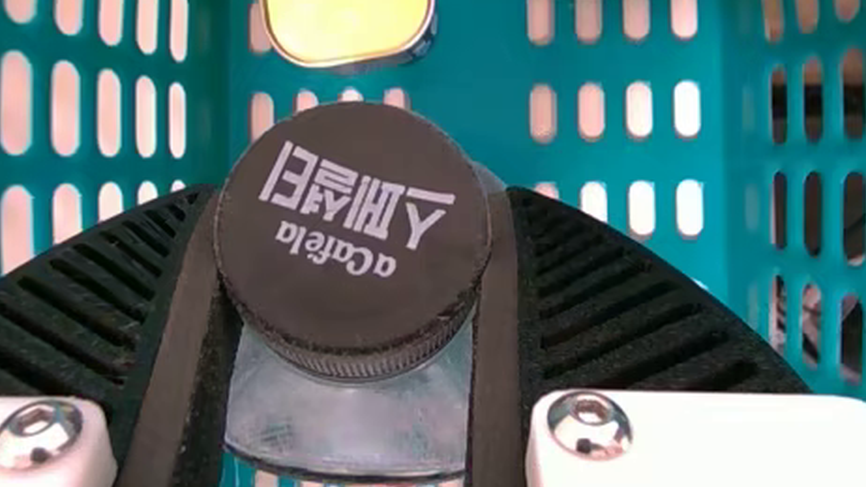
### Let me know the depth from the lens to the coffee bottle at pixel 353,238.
Approximately 10.4 cm.

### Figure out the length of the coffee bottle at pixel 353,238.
Approximately 5.8 cm.

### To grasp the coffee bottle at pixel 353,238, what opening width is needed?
Approximately 3.4 cm.

